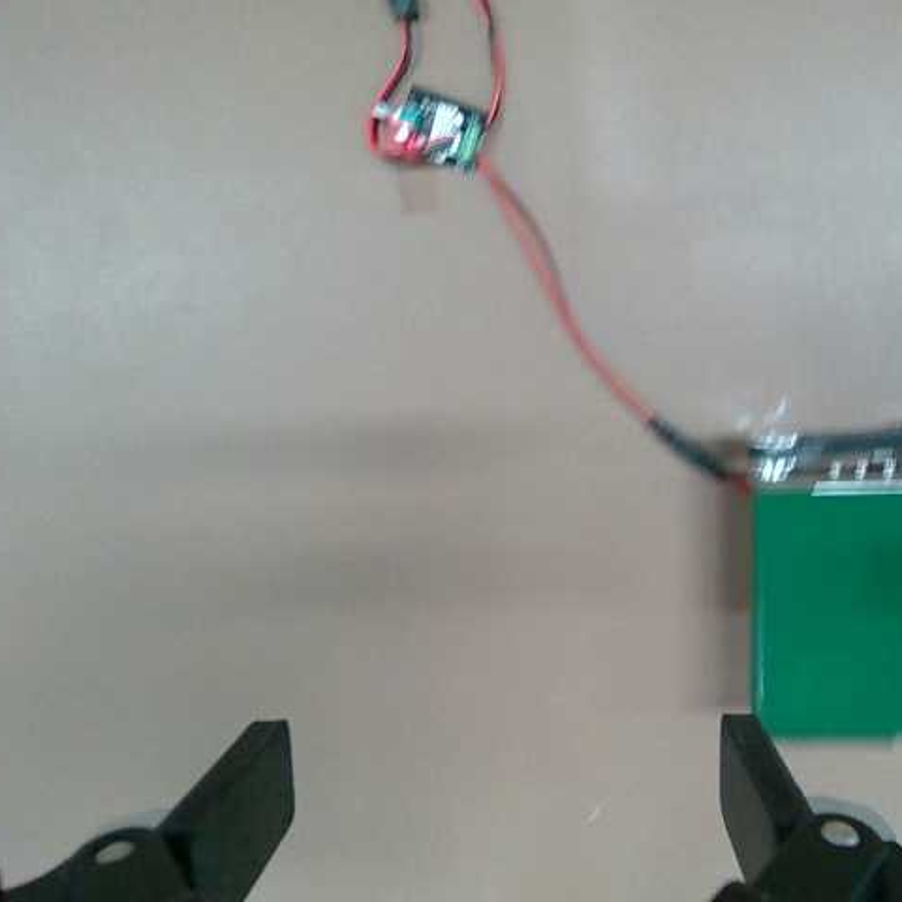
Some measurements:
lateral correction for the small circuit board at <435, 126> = Left
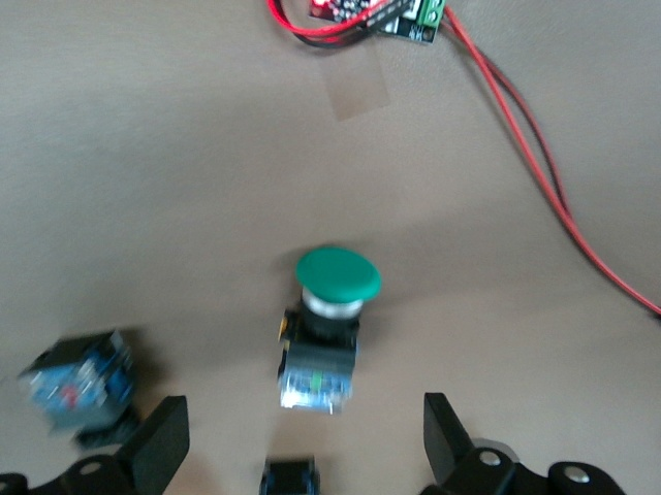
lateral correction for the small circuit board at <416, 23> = Right
